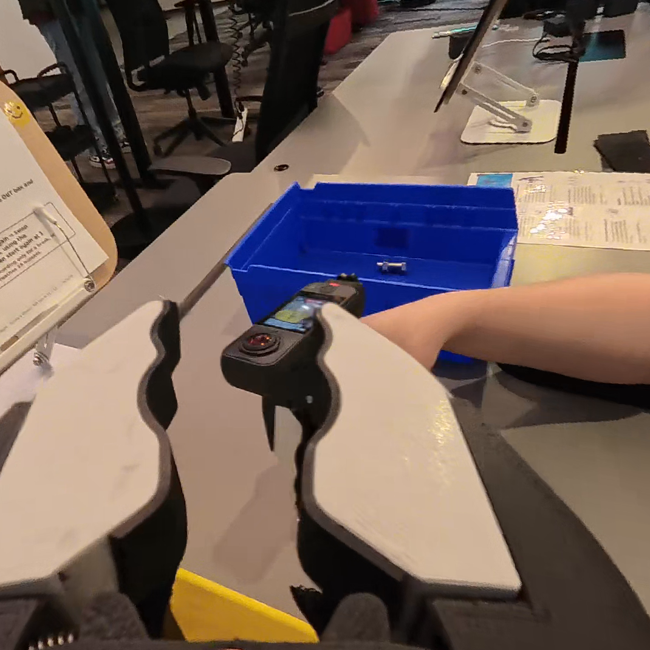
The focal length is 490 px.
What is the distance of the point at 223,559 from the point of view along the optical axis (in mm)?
392

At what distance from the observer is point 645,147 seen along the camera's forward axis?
0.950m

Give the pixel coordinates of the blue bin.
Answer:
(371,293)

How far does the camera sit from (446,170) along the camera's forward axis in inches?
38.47

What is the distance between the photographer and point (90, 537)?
0.205 feet

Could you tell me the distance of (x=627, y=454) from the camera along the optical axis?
458mm

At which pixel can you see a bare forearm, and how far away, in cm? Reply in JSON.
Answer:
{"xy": [579, 326], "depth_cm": 42.5}

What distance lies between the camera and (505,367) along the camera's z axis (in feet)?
1.740

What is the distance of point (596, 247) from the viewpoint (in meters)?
0.691

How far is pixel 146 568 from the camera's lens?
0.067m
